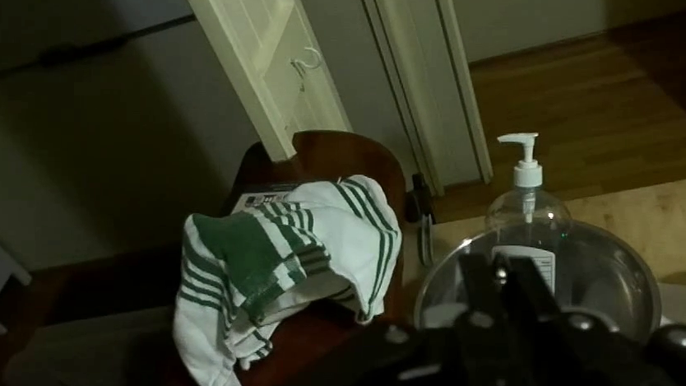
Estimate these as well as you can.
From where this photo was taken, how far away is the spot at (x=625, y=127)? Around 2.325 metres.
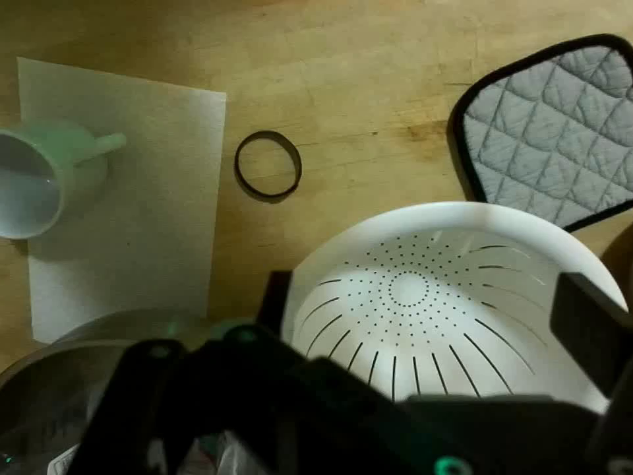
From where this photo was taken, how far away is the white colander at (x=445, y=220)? Around 0.295 metres.
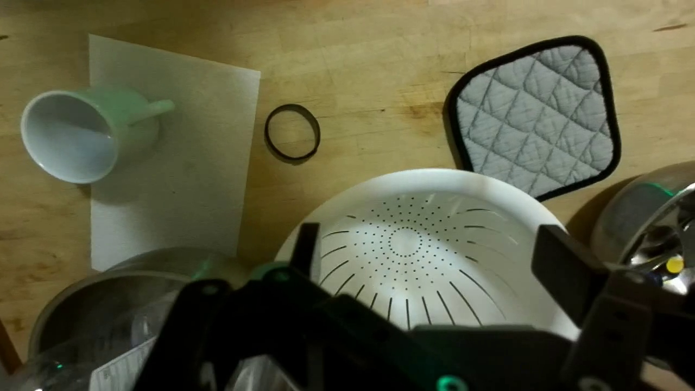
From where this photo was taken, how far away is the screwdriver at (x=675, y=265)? Around 0.428 metres.
